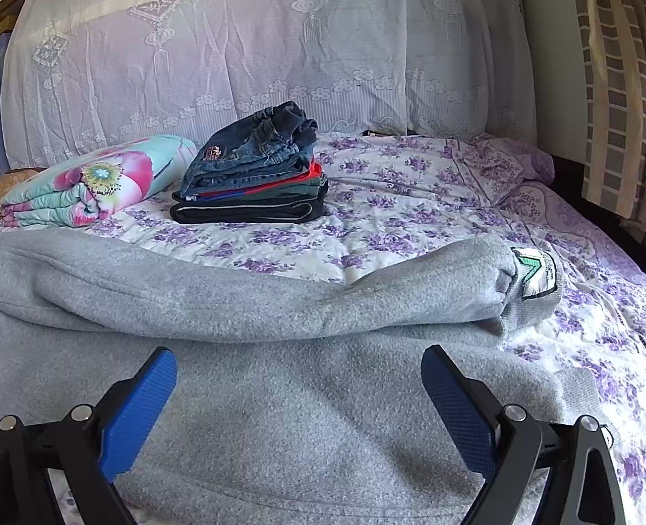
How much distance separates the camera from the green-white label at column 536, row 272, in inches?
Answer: Approximately 8.0 in
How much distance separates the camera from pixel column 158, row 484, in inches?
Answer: Approximately 3.8 in
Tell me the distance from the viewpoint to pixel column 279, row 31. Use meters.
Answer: Approximately 0.638 m
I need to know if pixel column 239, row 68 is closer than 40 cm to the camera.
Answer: No
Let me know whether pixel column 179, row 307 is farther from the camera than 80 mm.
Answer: Yes
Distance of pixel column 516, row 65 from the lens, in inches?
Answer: Approximately 24.8 in
